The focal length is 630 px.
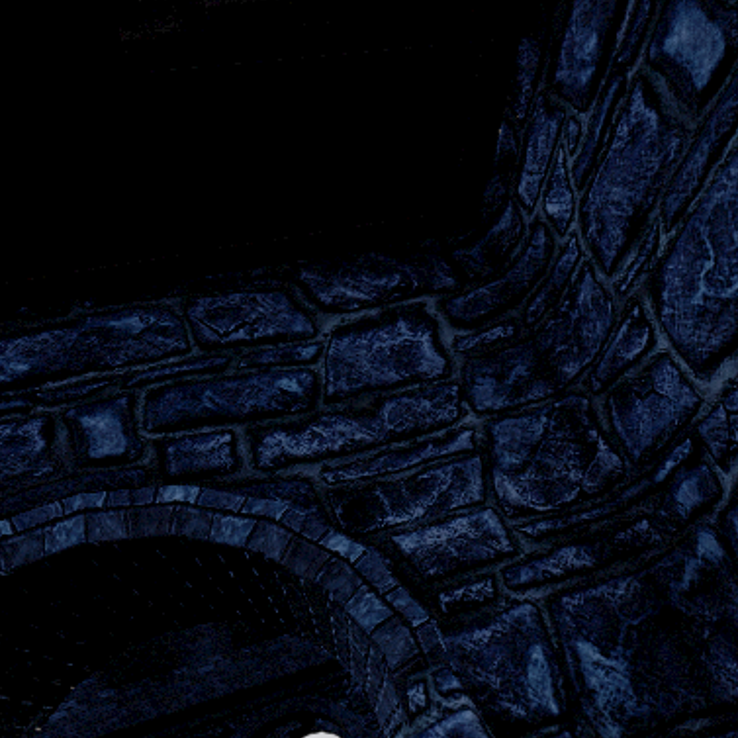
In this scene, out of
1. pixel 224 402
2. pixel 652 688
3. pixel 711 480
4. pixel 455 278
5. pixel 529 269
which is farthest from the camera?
pixel 455 278

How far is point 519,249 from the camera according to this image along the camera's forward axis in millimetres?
4263

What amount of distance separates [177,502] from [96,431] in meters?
0.72

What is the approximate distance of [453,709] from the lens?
2791 millimetres

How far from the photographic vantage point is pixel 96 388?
393 cm

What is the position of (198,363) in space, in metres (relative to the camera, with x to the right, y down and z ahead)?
(-1.04, 0.00, 4.06)

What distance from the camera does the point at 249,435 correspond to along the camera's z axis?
3.78 m

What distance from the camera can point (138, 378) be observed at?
3.98 m

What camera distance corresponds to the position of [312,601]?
358 centimetres

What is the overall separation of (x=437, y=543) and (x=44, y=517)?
6.84 feet

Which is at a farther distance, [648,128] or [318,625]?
[318,625]

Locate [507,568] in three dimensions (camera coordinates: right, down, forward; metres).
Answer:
(0.79, 1.13, 3.35)

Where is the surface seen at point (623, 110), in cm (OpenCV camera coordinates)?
(120, -119, 301)

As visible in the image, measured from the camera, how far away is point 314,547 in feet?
10.8

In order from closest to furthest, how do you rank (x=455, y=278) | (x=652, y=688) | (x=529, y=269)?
(x=652, y=688)
(x=529, y=269)
(x=455, y=278)

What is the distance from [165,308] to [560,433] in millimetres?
2658

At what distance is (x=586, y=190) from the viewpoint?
11.2ft

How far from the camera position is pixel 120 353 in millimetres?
4079

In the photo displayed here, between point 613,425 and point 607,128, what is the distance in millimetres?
1557

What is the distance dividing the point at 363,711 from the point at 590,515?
12.0 metres

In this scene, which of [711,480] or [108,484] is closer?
[711,480]

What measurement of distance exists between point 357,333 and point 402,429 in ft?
2.52

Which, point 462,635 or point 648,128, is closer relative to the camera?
point 648,128
